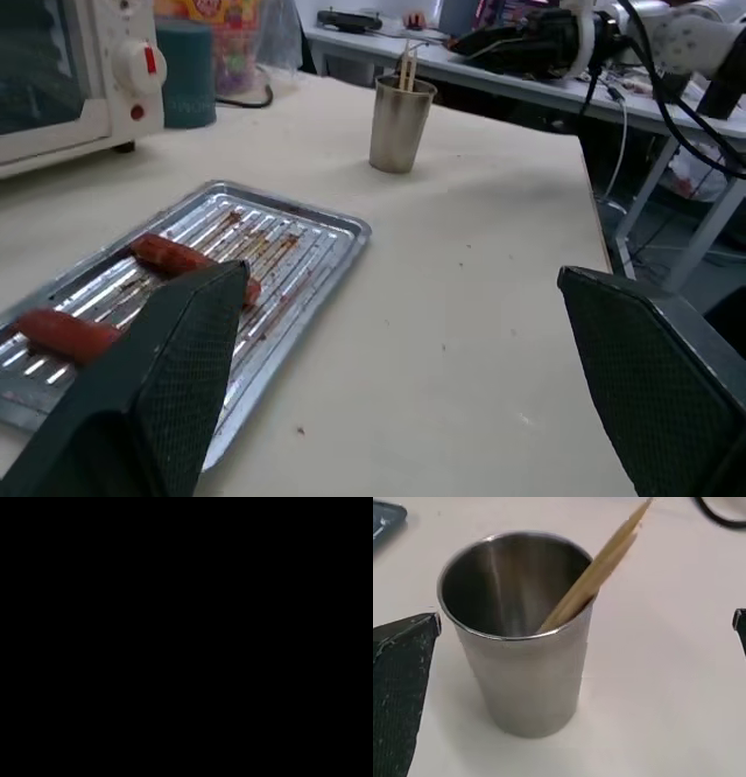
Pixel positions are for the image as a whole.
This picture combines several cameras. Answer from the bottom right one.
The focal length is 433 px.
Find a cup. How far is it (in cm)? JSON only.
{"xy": [520, 646], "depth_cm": 16.2}
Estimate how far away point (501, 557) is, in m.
0.199
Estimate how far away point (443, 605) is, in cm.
16.6
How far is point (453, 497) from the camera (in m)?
0.393
